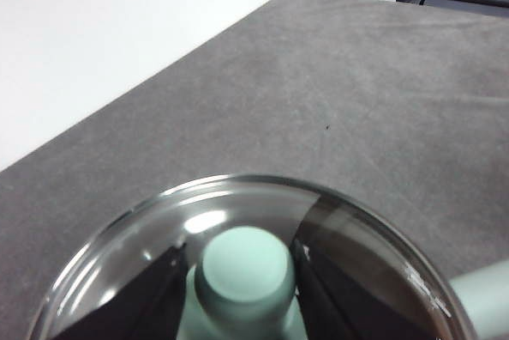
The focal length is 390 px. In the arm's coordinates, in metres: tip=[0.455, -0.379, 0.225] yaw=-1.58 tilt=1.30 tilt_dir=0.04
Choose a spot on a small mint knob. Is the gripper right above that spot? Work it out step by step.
Small mint knob: at (243, 274)
Spot straight below the gripper: (244, 251)
Gap right in the image ≈ 0.000 m
Gap up in the image ≈ -0.010 m
Image right, in the arm's axes = (cos(yaw), sin(yaw)) = (cos(-1.58), sin(-1.58)) = (-0.009, -1.000)
Image up, in the arm's axes = (-sin(yaw), cos(yaw)) = (1.000, -0.009)
Move = gap right × image right + gap up × image up = 0.000 × (-0.009, -1.000) + (-0.010) × (1.000, -0.009) = (-0.010, 0.000) m
New position = tip + move = (0.455, -0.379) + (-0.010, 0.000) = (0.445, -0.379) m
Length of the move = √((-0.010)² + 0.000²) = 0.010 m
Lined up (within 0.02 m)? 0.010 < 0.02, so yes
